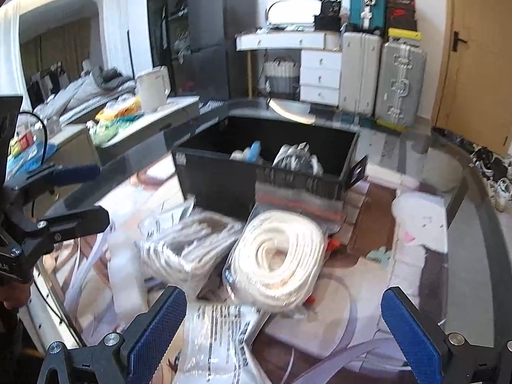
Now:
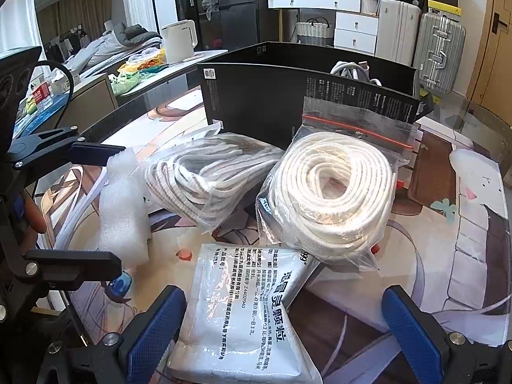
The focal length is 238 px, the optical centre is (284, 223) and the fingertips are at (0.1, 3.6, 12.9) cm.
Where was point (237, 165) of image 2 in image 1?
[207, 247]
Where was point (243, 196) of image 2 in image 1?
[214, 267]
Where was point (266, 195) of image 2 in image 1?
[229, 268]
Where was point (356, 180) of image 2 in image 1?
[291, 254]
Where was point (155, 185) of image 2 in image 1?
[150, 264]
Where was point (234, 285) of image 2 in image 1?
[213, 331]
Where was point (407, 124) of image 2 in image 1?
[335, 200]
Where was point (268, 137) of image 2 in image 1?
[231, 211]
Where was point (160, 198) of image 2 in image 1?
[155, 273]
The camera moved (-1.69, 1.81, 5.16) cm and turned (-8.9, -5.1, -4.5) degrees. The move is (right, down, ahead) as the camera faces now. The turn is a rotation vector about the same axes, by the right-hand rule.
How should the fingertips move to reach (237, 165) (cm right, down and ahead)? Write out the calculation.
Match in image 1: (207, 247)
Lens distortion: small
With the camera's turn undone = (207, 247) rotated by (8.9, 5.1, 4.5) degrees = (230, 205)
Shift in y = 205 - 165 = 40 px
Pixels from centre = 205 - 223 = -18 px
Depth = (focal length * move down - pixels from centre * move ahead) / shift = (238 * 1.81 - (-18) * 5.16) / 40 = (430.78 - (-92.88)) / 40 = 523.66 / 40 = 13.1 cm
Right of the camera ≈ -2.7 cm
Down from the camera ≈ -3.3 cm
Offset = (right, down, depth) - fingertips = (-2.7, -3.3, 13.1) - (0.1, 3.6, 12.9) = (-2.8, -6.9, 0.2) cm
Would the fingertips close on that exact spot? no
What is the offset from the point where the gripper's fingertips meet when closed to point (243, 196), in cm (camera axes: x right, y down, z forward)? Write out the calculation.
Match in image 1: (214, 267)
Lens distortion: too large to triangulate
Depth ≈ 13.2 cm
Right of the camera = (x - centre x) * depth / focal length = (243 - 284) * 13.2 / 238 = -2.3 cm
Down from the camera = (y - centre y) * depth / focal length = (196 - 223) * 13.2 / 238 = -1.5 cm
Offset = (right, down, depth) - fingertips = (-2.3, -1.5, 13.2) - (0.1, 3.6, 12.9) = (-2.4, -5.1, 0.3) cm
Would the fingertips close on that exact spot? no
